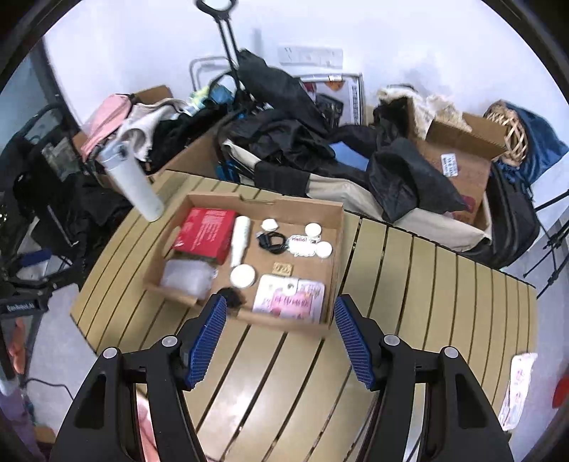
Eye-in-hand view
Question: Say how much deeper the spot at pixel column 366, row 189 sits than the spot at pixel column 237, row 288. Measure in mm. Roughly is fine.
Answer: 61

Question: Compute the depth of the spot at pixel column 144, row 336 in camera coordinates. Measure in mm. Roughly is fine.
Answer: 332

Question: What depth does the camera see the spot at pixel column 154, row 350 at (mm)? Roughly is fine.
Answer: 65

